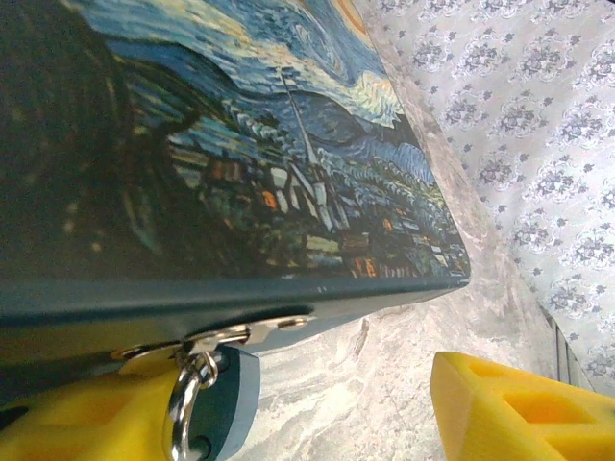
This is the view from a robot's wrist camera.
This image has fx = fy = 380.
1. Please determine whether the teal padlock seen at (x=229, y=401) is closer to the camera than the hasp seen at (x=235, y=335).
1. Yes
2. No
2
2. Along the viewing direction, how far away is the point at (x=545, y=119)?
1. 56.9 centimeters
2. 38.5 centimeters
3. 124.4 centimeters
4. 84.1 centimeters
1
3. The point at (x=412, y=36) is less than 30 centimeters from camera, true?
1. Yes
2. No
2
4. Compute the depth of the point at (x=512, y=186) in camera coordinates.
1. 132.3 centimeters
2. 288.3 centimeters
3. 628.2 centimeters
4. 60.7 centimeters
4
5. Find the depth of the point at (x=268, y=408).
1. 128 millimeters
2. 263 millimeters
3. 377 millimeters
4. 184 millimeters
1
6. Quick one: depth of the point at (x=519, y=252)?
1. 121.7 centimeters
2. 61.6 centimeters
2
